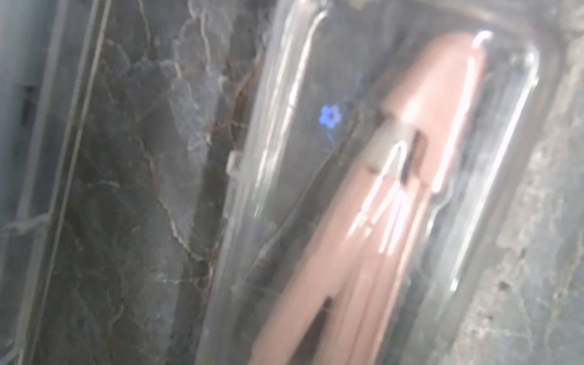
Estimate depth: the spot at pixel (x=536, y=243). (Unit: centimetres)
8.3 cm
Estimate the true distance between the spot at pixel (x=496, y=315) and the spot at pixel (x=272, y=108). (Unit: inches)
2.4 in
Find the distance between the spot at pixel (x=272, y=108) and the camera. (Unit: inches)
3.1 in
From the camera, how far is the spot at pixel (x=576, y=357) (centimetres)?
8.8 cm
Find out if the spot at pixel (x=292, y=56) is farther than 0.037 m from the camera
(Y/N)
Y
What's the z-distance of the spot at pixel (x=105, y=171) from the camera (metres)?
0.083 m
